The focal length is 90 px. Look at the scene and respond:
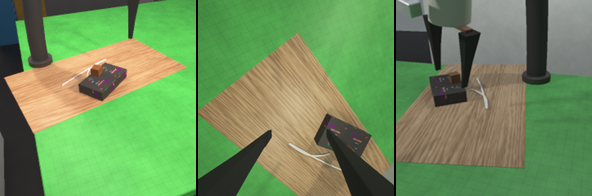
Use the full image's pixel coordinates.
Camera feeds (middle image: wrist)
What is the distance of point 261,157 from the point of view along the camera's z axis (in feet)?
0.89

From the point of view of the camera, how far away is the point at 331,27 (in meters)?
0.24

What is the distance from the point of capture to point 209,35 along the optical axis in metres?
0.22

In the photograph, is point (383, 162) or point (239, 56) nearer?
point (239, 56)

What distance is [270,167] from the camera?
27.6 cm

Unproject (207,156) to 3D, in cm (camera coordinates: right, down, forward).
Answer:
(-21.2, 14.3, 25.9)

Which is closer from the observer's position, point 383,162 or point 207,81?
point 207,81

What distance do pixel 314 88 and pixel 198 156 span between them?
33.1cm

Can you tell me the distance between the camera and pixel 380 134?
29.7cm

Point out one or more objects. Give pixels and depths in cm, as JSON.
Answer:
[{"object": "box", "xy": [343, 133], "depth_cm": 24.6}]

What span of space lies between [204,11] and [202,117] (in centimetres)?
22.6

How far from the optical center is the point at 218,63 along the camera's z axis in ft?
0.76

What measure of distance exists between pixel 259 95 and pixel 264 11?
0.630 feet

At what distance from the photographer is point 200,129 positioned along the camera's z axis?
24.9 centimetres

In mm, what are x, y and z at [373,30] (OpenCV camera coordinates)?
(227, -197, 247)

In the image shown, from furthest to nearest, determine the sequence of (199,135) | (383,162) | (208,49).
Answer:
(383,162)
(199,135)
(208,49)

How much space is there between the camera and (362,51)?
9.95 inches

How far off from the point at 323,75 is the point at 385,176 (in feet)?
2.50
